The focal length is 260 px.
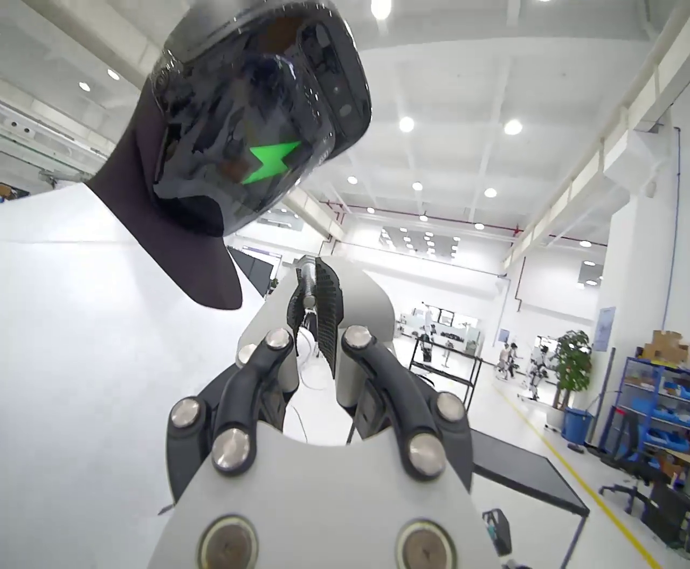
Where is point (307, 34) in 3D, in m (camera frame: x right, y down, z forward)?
(-0.016, -0.176, 0.179)

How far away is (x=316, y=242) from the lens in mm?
7289

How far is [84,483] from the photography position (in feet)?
0.429

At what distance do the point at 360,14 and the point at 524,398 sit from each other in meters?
7.229

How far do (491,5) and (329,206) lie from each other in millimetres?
5780

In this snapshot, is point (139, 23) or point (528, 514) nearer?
point (528, 514)

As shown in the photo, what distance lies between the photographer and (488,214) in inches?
246.48

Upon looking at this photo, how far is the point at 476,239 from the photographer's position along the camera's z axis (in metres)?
7.040

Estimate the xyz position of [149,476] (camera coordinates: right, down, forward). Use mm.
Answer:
(-110, 123, 153)

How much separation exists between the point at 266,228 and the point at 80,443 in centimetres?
722.2

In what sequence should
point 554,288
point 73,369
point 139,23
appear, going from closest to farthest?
point 73,369
point 139,23
point 554,288

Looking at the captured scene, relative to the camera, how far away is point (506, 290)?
643.8 cm

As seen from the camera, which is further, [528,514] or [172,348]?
[528,514]

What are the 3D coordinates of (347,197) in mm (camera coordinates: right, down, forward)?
(486, -2269, 7420)

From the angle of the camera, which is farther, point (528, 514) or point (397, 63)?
point (397, 63)

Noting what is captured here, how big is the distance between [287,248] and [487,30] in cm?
567.5

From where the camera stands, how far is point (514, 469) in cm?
76.9

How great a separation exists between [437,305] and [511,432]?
3.793 metres

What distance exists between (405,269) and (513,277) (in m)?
2.785

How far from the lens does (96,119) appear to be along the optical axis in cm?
449.0

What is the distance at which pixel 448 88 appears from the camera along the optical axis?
142.99 inches

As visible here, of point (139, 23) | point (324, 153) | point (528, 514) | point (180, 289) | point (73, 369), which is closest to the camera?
point (73, 369)

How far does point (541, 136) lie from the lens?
3.848 meters
